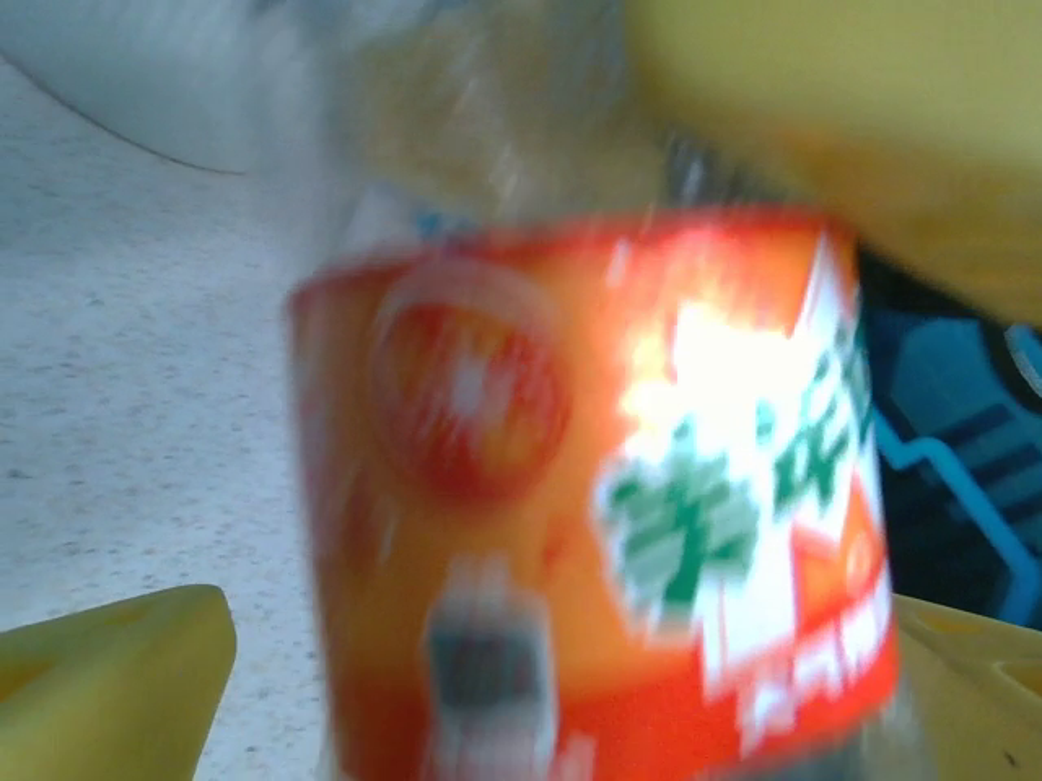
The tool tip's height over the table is 21.4 cm.
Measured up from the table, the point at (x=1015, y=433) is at 28.6 cm.
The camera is 27.7 cm above the table.
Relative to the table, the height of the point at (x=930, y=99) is 28.4 cm.
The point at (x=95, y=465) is 0.0 cm above the table.
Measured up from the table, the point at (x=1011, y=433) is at 28.4 cm.
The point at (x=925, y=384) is 25.6 cm above the table.
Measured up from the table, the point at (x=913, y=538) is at 17.2 cm.
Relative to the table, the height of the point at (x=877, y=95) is 28.2 cm.
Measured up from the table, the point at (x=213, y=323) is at 0.0 cm.
